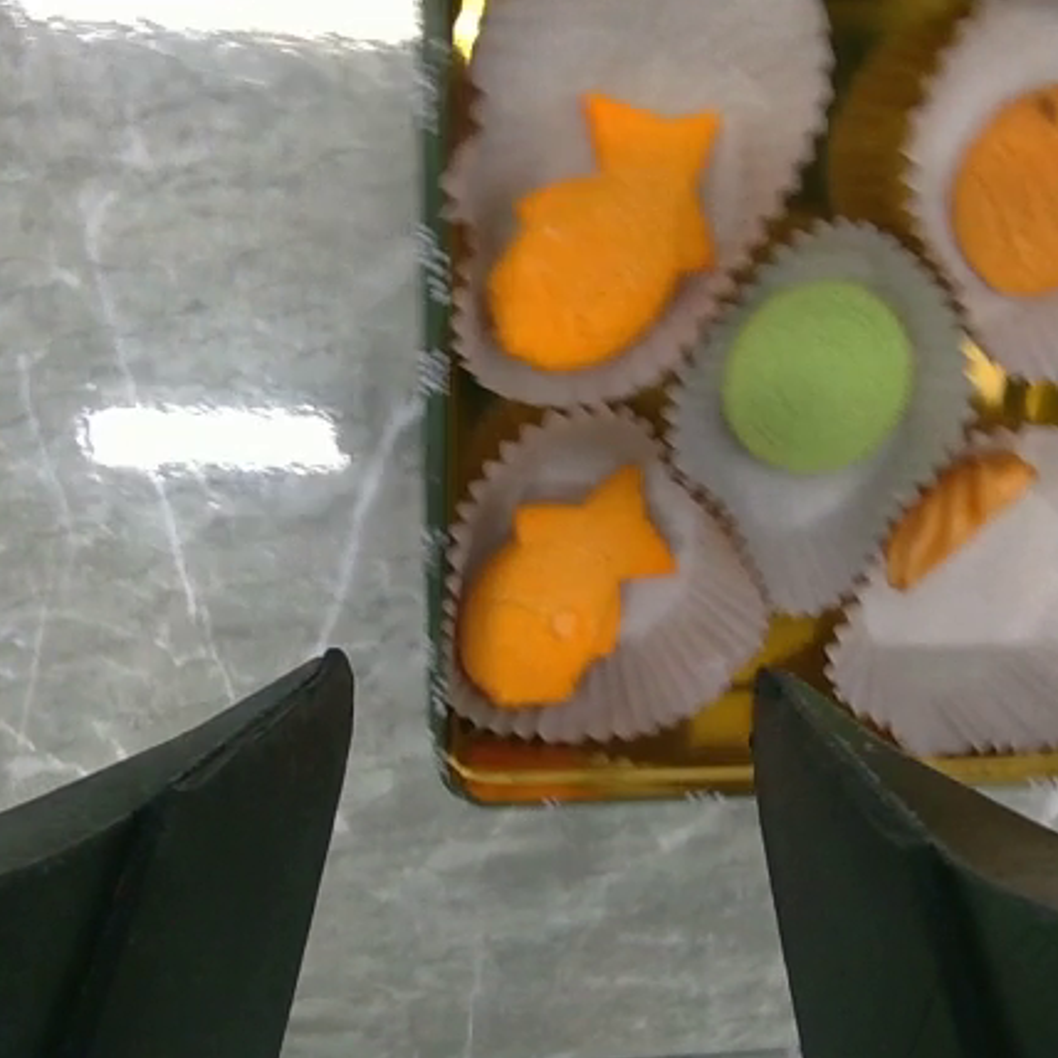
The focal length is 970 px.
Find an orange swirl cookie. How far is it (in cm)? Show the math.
Location: (1044, 174)
Edge pixels: (1039, 90), (1039, 295)
Size in the image = 295 - 90 = 205 px
True size ≈ 4.2 cm
Depth = focal length * true size / size in the image = 970 * 4.2 / 205 = 19.9 cm
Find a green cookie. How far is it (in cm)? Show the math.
Location: (819, 376)
Edge pixels: (816, 283), (816, 473)
Size in the image = 473 - 283 = 190 px
True size ≈ 4.3 cm
Depth = focal length * true size / size in the image = 970 * 4.3 / 190 = 22.0 cm
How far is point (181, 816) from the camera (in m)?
0.088
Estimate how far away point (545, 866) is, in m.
0.285
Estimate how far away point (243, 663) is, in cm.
24.6
